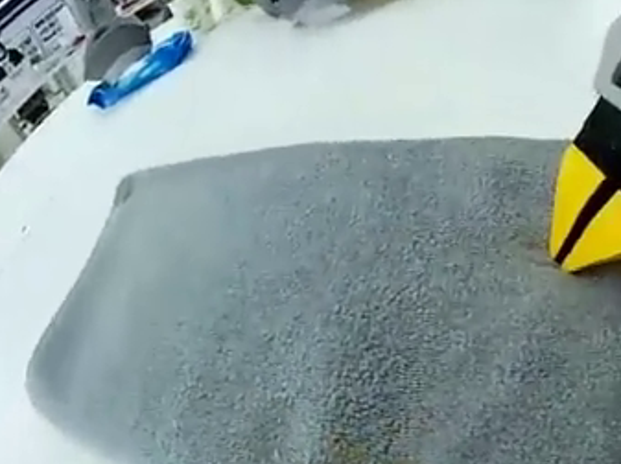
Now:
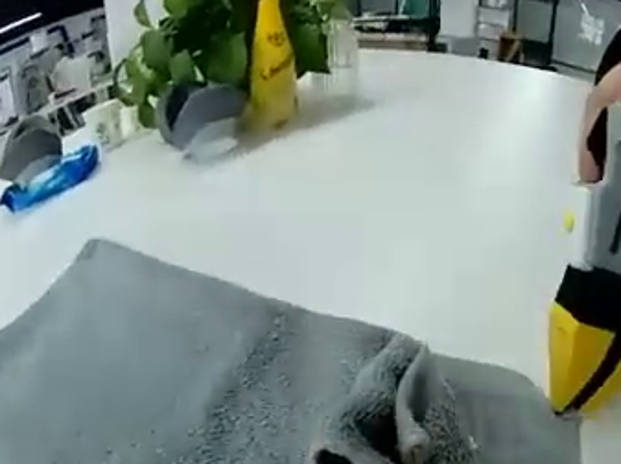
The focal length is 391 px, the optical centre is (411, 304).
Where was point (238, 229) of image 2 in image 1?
[374, 84]
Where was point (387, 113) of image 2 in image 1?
out of view
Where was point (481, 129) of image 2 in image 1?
[604, 3]
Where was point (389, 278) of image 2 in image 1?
[545, 134]
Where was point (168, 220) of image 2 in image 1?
[290, 81]
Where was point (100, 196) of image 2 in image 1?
[201, 75]
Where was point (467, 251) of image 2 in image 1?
hidden
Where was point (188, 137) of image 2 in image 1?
[296, 5]
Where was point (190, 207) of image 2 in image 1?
[313, 68]
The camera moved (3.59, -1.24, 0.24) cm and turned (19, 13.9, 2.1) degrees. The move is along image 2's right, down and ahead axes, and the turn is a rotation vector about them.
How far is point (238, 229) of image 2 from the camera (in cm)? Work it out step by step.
Match in image 1: (374, 84)
Lens distortion: too large to triangulate
Depth by eye ≈ 27.9 cm
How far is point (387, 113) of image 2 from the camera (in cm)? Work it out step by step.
Match in image 1: out of view, so can't triangulate
Depth by eye ≈ 53.5 cm
